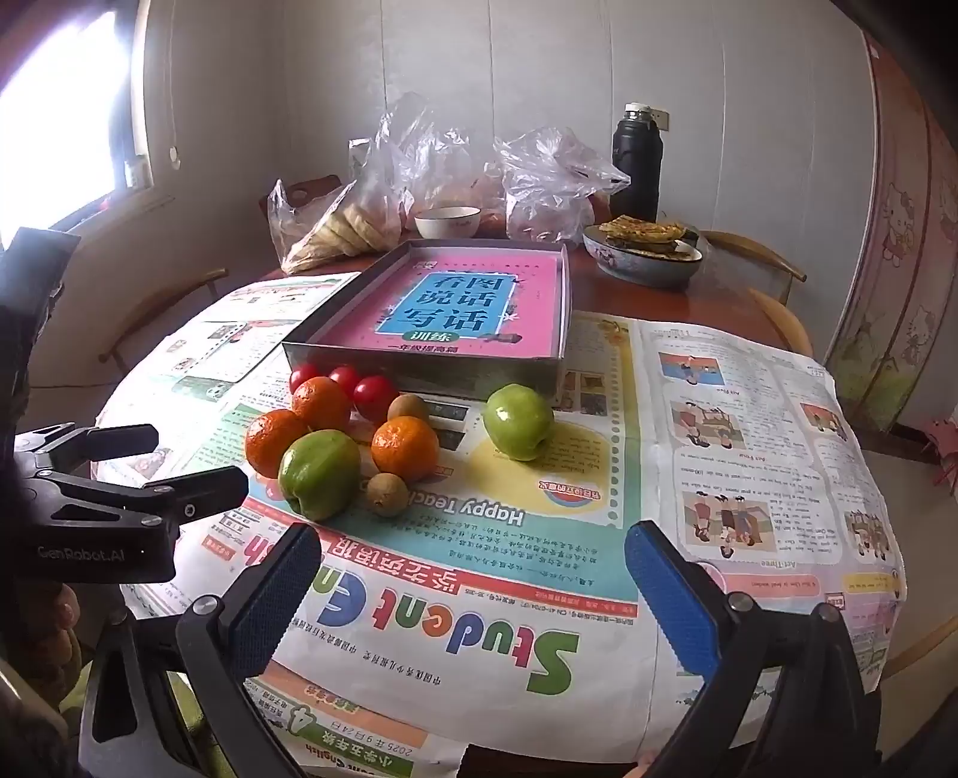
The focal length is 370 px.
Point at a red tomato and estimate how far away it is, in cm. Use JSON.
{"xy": [374, 392], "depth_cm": 23.8}
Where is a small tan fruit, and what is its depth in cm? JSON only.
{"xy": [387, 495], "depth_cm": 18.3}
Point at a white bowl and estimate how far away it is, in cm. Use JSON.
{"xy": [460, 219], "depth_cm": 52.8}
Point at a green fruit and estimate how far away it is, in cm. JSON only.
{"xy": [321, 465], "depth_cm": 17.8}
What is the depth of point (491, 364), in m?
0.238
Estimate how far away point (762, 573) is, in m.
0.147
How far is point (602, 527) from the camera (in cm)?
18.3
